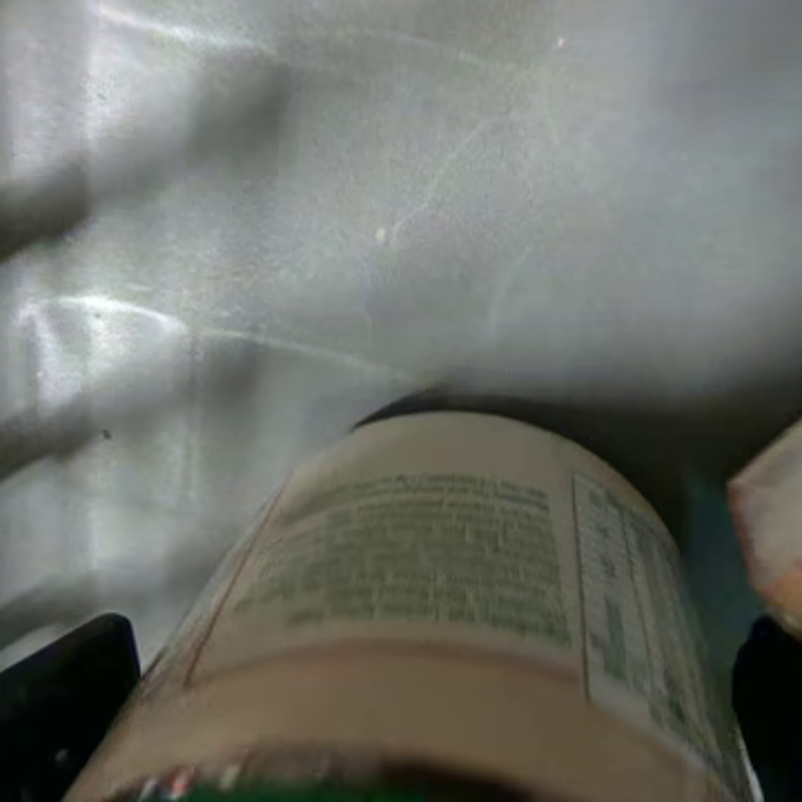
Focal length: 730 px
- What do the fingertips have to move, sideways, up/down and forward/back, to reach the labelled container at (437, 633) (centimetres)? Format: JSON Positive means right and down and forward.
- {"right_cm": 0.2, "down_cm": -2.5, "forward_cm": -2.2}
